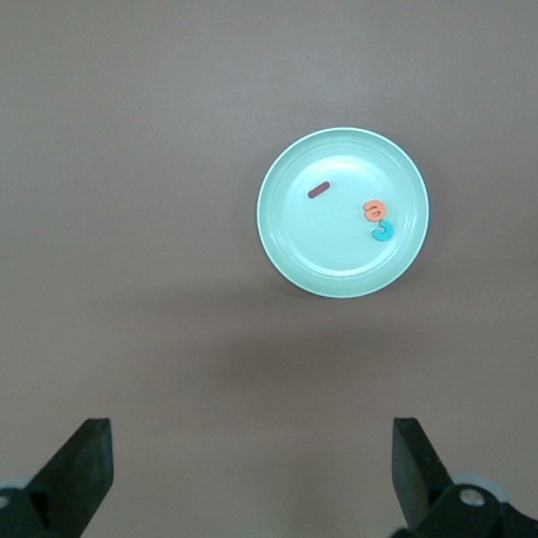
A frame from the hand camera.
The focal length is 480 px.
In this wrist-cam shot, is the green plate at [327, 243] on the left or the right side of the fingers?
=> right
What's the along-axis gap between the gripper tips and the green plate (centimetres)? Just the number.
=> 41.3
